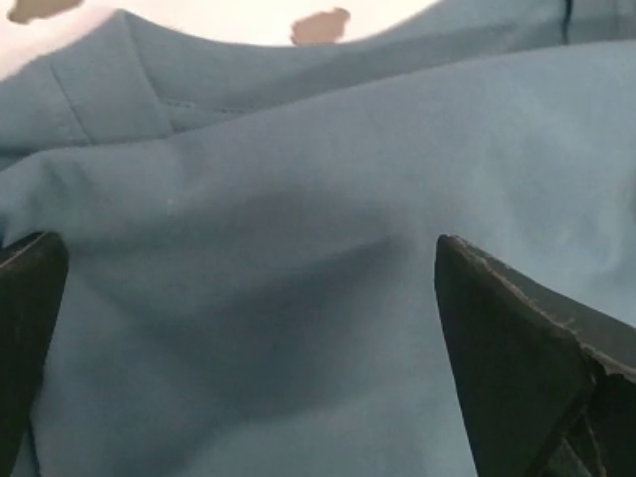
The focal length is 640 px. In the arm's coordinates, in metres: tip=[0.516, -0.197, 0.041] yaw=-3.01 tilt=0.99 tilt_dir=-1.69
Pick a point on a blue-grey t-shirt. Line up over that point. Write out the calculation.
Blue-grey t-shirt: pixel (248, 200)
Going straight down, the gripper lands at: (233, 247)
Error right in the image ~ 0.003 m
Error up in the image ~ 0.012 m
Image right, in the arm's axes = (cos(yaw), sin(yaw)) = (cos(-3.01), sin(-3.01)) = (-0.991, -0.131)
Image up, in the arm's axes = (-sin(yaw), cos(yaw)) = (0.131, -0.991)
Move = error right * image right + error up * image up = 0.003 * (-0.991, -0.131) + 0.012 * (0.131, -0.991) = (-0.001, -0.012) m
Goal = tip + move = (0.516, -0.197) + (-0.001, -0.012) = (0.515, -0.209) m
Distance to move = sqrt((-0.001)**2 + (-0.012)**2) = 0.012 m
Lined up before the move (within 0.02 m)? 0.012 < 0.02, so yes
